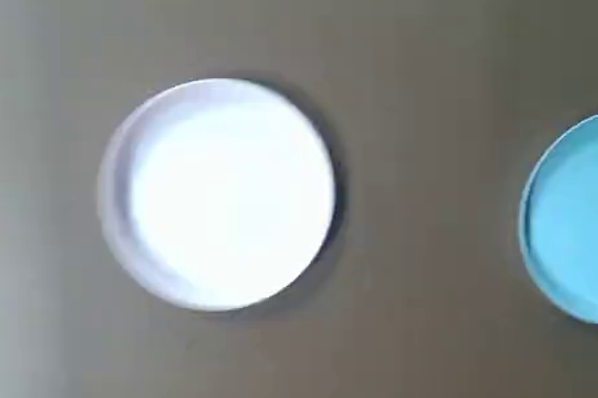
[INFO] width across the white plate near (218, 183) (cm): 20
